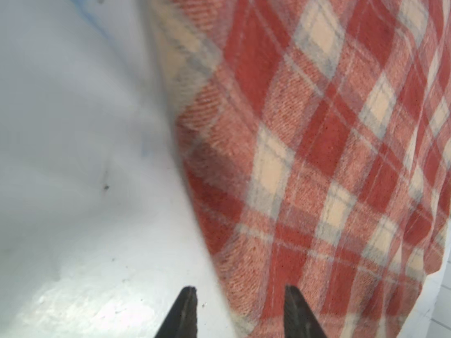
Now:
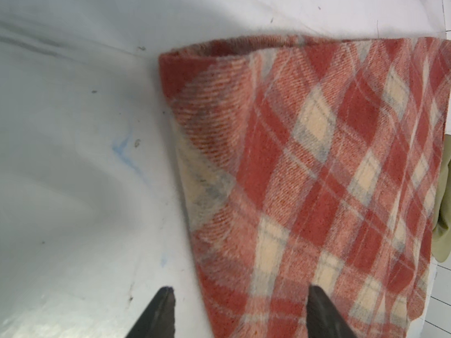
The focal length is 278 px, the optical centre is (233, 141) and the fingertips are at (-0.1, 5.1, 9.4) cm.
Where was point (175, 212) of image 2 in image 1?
[154, 98]
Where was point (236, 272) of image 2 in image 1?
[228, 172]
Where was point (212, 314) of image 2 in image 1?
[203, 219]
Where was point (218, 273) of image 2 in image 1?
[206, 169]
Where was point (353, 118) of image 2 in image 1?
[364, 36]
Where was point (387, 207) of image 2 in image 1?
[403, 143]
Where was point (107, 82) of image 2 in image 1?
out of view
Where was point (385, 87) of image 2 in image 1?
[401, 7]
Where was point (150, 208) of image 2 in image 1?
[124, 86]
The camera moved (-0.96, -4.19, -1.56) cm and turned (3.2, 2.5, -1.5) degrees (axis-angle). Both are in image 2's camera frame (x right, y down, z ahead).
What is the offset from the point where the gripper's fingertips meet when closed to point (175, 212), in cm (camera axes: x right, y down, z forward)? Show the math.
Match in image 1: (154, 98)
Lens distortion: small
Corrected for the turn = (154, 98) rotated by (-3.2, -2.5, 1.5) degrees = (142, 111)
Disparity in y = 111 - 212 = -101 px
Pixels from centre = 111 - 141 = -30 px
Depth = (focal length * move down - pixels from centre * move ahead) / disparity = (278 * (-4.19) - (-30) * (-1.56)) / (-101) = (-1164.82 - 46.8) / (-101) = -1211.62 / (-101) = 12.0 cm
Right of the camera ~ -2.5 cm
Down from the camera ~ 2.9 cm
Offset = (right, down, depth) - fingertips = (-2.5, 2.9, 12.0) - (-0.1, 5.1, 9.4) = (-2.4, -2.2, 2.6) cm
Between the fingers? no
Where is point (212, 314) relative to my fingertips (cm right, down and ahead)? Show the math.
Match in image 1: (203, 219)
Lens distortion: small, but non-square pixels can throw off triangulation
Depth by eye ~ 14.9 cm
Right of the camera ~ -1.2 cm
Down from the camera ~ 8.7 cm
Offset = (right, down, depth) - fingertips = (-1.2, 8.7, 14.9) - (-0.1, 5.1, 9.4) = (-1.1, 3.6, 5.5) cm
Between the fingers? no
